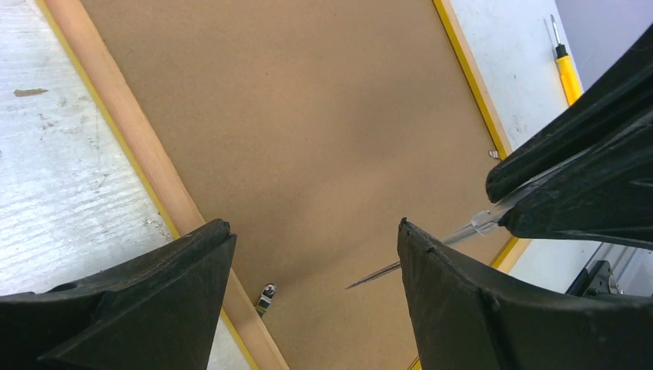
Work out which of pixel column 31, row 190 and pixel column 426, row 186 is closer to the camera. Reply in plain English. Of pixel column 31, row 190 and pixel column 426, row 186, the camera is closer to pixel column 31, row 190.
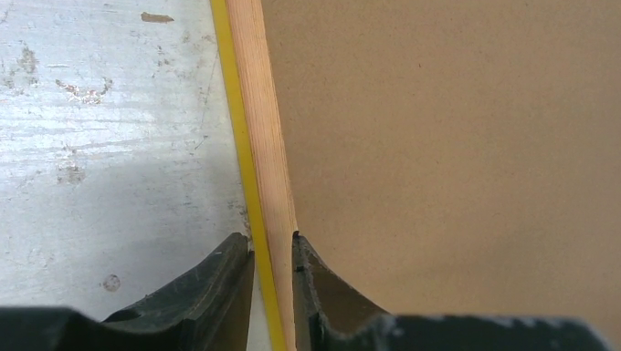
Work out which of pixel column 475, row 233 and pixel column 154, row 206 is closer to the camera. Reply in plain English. Of pixel column 475, row 233 and pixel column 154, row 206, the camera is closer to pixel column 154, row 206.
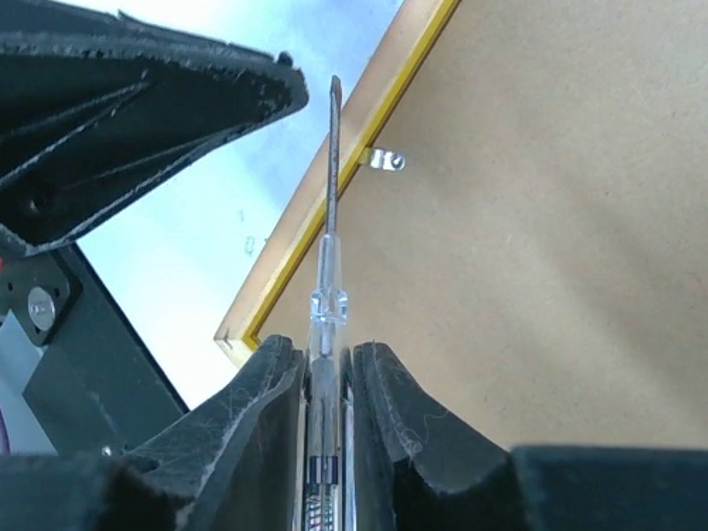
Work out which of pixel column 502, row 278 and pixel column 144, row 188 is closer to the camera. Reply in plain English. Of pixel column 502, row 278 and pixel column 144, row 188, the camera is closer to pixel column 144, row 188.
